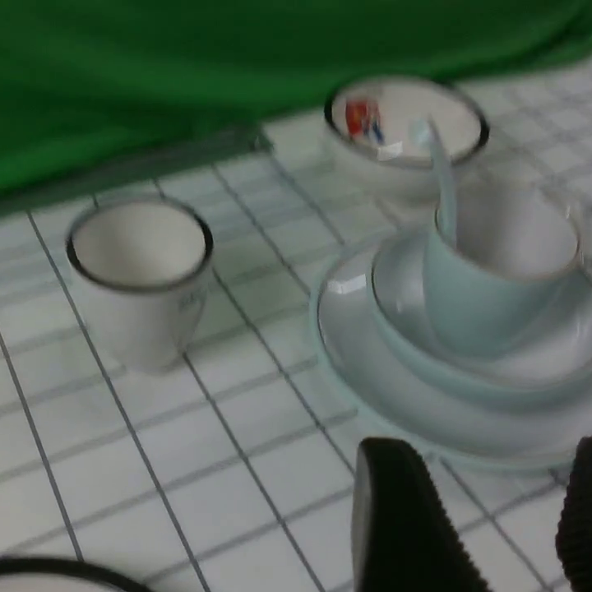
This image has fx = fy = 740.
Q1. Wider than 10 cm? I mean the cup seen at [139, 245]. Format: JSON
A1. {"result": false}

